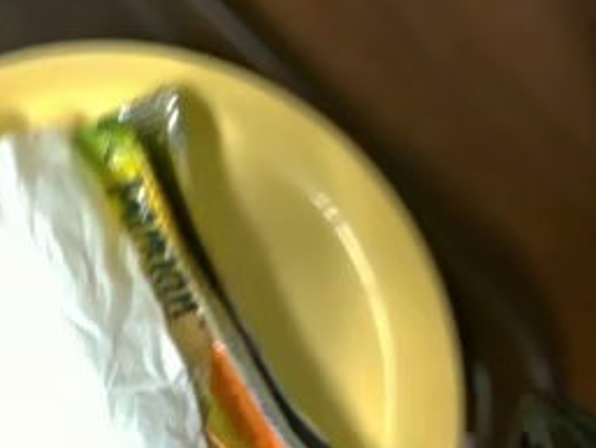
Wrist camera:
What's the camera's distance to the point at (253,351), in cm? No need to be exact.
About 21 cm

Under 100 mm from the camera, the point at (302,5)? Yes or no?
No

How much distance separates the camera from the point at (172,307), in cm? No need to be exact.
About 20 cm

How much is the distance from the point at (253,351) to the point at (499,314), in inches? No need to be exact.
About 3 in

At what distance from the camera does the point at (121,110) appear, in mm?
About 203 mm

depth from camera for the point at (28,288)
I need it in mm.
About 188 mm

